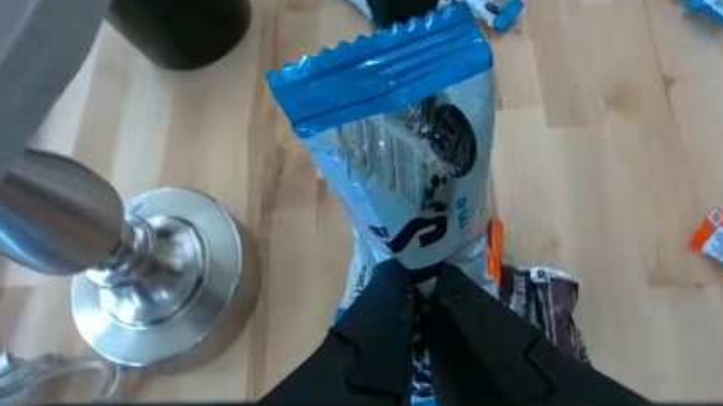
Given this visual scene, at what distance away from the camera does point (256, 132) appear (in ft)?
1.488

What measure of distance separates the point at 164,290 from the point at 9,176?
136mm

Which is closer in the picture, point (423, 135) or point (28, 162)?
point (423, 135)

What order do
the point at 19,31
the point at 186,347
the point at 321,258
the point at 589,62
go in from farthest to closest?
the point at 589,62 > the point at 321,258 > the point at 186,347 > the point at 19,31

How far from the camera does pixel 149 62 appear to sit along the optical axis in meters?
0.508

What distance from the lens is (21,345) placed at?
41.3cm

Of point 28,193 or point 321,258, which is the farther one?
point 321,258

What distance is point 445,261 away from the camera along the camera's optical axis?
9.8 centimetres

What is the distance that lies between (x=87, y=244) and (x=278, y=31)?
0.278m

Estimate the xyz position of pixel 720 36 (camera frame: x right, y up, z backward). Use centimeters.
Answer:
(27.5, 12.7, -41.2)

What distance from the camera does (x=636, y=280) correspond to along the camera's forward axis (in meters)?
0.351

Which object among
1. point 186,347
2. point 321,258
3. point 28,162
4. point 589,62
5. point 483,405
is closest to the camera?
point 483,405

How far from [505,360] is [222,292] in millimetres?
319

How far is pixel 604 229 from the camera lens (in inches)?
14.52

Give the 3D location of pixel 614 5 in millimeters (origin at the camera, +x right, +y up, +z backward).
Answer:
(206, 161, -442)

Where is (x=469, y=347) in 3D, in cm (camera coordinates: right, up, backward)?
(1.4, -1.9, -7.3)

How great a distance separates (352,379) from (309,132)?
0.037 metres

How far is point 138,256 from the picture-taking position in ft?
1.110

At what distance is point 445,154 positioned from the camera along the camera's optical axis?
0.282 ft

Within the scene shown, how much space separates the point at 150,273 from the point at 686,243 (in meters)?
0.346

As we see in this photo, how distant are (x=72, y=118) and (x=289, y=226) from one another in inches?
9.45

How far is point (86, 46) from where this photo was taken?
12.5 cm

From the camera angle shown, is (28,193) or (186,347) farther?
(186,347)
